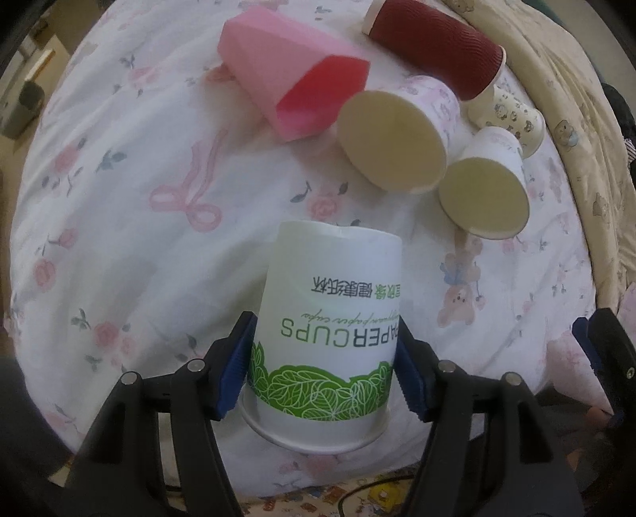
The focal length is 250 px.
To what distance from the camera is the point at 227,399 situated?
0.07m

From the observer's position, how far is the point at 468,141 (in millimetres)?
184

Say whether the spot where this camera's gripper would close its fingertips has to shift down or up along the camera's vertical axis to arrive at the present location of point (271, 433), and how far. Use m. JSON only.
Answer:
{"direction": "down", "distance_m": 0.032}

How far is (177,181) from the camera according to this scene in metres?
0.12

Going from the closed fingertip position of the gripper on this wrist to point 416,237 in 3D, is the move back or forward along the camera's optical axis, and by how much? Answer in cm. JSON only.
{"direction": "forward", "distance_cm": 3.2}

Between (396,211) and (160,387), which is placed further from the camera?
(396,211)

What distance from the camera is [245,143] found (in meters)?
0.14

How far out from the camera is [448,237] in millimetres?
169

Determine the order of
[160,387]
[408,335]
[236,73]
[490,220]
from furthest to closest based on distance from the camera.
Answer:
[490,220] > [236,73] > [408,335] > [160,387]

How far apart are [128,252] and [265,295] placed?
93 millimetres

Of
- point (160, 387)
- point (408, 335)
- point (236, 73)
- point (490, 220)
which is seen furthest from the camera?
point (490, 220)

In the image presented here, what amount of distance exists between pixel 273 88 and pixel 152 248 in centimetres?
10.6

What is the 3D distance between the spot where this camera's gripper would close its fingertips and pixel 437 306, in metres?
0.09

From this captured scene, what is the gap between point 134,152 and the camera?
0.366 ft

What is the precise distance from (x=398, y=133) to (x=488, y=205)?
84 millimetres

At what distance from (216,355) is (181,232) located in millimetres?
77

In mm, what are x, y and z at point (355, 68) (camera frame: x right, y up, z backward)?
(19, 97, -99)

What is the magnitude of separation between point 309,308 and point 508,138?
19.5cm

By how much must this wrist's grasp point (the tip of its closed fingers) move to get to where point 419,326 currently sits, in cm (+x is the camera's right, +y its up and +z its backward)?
(7.0, -1.5, -2.5)

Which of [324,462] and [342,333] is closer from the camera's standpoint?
[342,333]

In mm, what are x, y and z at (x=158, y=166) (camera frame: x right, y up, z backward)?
(-98, 54, -118)

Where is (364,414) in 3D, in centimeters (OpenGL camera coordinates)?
(1.7, -5.9, -7.6)

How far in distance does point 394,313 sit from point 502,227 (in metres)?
0.12

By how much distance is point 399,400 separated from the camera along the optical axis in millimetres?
143

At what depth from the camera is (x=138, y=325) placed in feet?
0.35

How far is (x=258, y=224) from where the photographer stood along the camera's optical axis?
0.449 feet

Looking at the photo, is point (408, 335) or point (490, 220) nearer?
point (408, 335)
